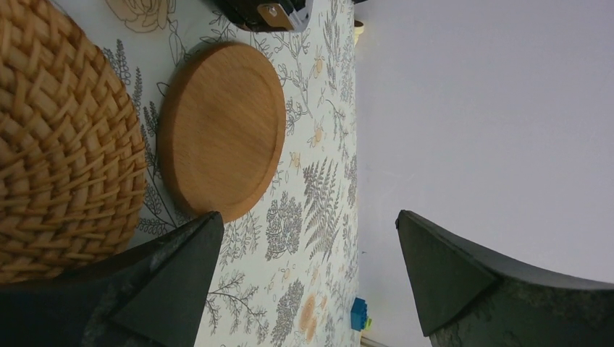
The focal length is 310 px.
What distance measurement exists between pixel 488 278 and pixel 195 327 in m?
0.101

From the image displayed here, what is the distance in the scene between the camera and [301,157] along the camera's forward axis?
0.250 meters

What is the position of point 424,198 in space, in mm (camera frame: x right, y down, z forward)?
(158, 29, 430)

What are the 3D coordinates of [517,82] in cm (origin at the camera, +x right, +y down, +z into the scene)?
(19.8, -9.0, 29.7)

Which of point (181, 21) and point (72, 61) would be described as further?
point (181, 21)

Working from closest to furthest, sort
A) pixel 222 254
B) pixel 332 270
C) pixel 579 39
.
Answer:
pixel 222 254
pixel 579 39
pixel 332 270

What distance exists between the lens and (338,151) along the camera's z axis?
334 mm

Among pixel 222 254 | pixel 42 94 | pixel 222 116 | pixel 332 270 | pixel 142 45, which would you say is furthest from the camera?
pixel 332 270

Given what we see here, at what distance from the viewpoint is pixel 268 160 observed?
0.634 feet

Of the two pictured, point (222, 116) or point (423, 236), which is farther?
point (222, 116)

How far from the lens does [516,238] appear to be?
409 mm

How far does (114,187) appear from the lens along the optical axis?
0.104m

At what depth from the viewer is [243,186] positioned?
0.173 meters

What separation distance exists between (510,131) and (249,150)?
0.959 ft

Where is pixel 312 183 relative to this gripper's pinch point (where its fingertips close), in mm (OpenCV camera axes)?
(3, -13, 133)

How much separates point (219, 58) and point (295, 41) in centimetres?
8.8

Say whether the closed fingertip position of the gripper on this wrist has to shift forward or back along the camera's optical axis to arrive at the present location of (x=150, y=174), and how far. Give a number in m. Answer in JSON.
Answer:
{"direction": "back", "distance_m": 0.027}

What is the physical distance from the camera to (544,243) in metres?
0.397

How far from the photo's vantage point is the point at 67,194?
0.299ft

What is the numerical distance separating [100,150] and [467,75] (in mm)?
323

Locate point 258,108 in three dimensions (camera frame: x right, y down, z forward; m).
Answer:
(-0.028, -0.037, 0.171)

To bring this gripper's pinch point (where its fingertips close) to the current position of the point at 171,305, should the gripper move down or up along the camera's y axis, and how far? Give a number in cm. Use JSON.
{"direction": "down", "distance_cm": 2.2}

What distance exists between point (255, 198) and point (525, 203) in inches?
13.54

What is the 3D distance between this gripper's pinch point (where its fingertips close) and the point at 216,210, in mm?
46

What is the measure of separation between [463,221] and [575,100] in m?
0.195

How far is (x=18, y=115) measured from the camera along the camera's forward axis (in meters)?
0.077

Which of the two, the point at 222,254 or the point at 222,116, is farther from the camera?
the point at 222,254
